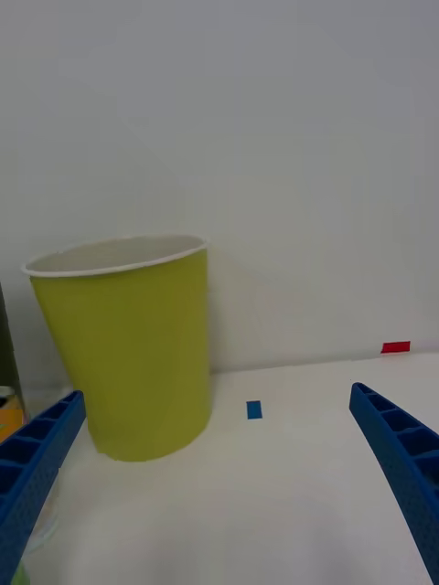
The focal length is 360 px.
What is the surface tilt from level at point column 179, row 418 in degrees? 86
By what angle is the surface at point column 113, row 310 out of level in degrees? 80
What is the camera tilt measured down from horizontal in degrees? 18
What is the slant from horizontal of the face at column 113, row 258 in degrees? 65
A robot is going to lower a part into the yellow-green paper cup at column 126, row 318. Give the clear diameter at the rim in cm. 20.0
